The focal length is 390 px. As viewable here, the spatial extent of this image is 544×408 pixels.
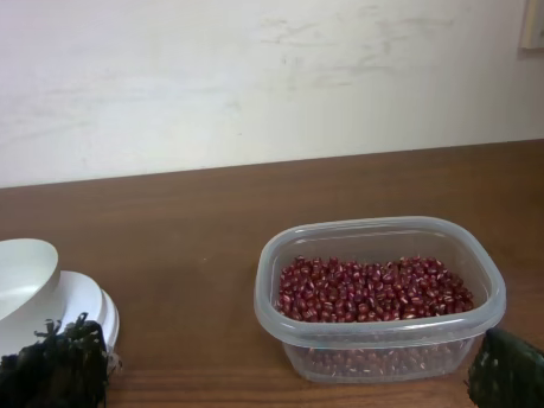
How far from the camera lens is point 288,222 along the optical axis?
1.524ft

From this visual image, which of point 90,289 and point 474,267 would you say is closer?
point 474,267

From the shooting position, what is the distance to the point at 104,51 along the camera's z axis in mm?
561

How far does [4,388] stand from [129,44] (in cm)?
57.1

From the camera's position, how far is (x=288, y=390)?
0.888ft

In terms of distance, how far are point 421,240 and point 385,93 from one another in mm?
331

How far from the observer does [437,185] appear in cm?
49.4

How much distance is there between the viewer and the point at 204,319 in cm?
34.3

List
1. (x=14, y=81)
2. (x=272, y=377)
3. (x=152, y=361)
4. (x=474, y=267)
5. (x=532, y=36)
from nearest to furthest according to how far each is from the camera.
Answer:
(x=474, y=267) → (x=272, y=377) → (x=152, y=361) → (x=532, y=36) → (x=14, y=81)

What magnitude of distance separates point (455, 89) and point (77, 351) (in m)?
0.603

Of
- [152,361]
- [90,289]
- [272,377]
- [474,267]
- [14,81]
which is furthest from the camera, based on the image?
[14,81]

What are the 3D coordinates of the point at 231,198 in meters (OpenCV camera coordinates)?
(-0.054, -0.007, 0.537)

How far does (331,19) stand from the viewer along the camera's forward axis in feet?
1.712

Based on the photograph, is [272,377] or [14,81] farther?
[14,81]

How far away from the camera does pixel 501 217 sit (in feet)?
1.360

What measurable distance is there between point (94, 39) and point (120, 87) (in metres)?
0.070

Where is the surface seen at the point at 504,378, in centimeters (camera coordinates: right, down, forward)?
(5.1, 3.8, 8.1)

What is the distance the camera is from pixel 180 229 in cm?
48.4

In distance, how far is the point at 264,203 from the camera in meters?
0.511

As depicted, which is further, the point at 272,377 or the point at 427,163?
the point at 427,163

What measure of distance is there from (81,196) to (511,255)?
584 mm

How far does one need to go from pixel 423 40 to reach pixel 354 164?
198mm

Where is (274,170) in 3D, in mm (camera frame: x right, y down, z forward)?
(5, -53, 603)
